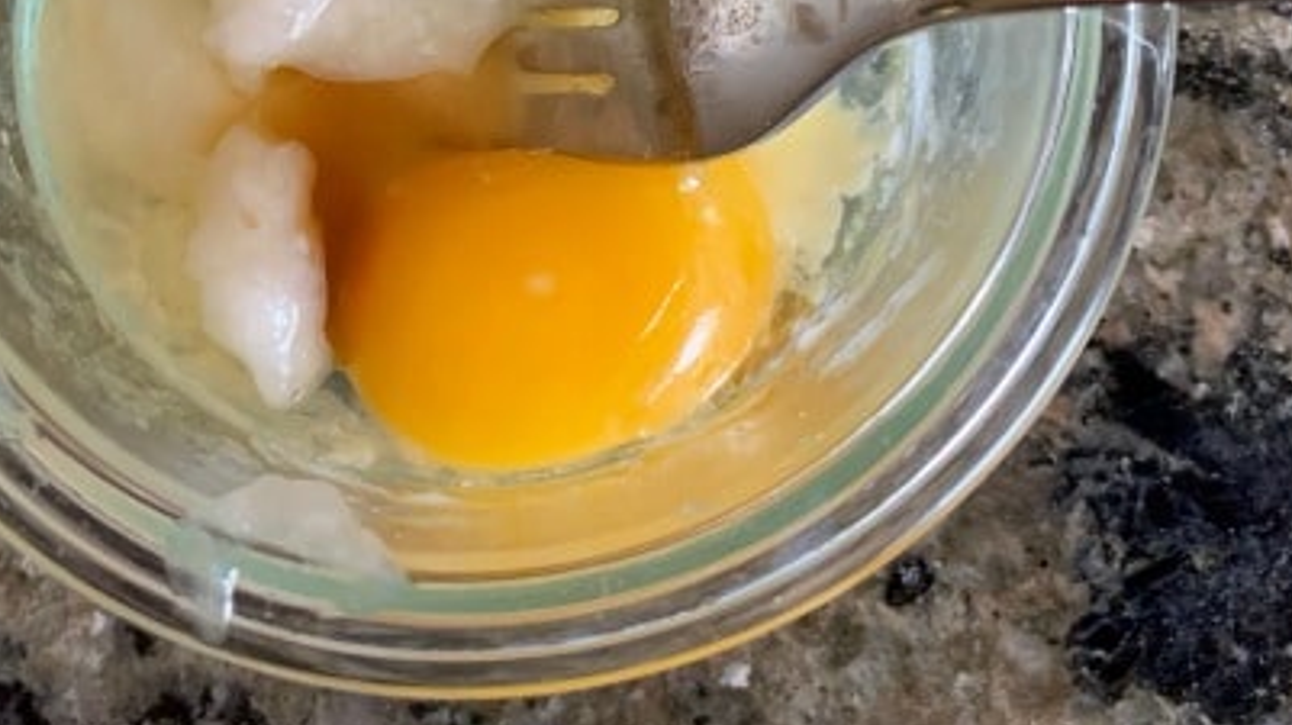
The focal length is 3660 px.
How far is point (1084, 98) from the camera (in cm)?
31.6
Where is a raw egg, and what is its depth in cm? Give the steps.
Pixel: (546, 301)
Opposite edges: (330, 333), (771, 269)
Size in pixels = sqrt((771 - 330)^2 + (333 - 269)^2) = 446 px
Actual size: about 4.1 cm
Depth = focal length * actual size / size in pixels = 3660 * 4.1 / 446 = 33.6 cm
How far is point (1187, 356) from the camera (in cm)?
35.4
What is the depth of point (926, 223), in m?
0.332
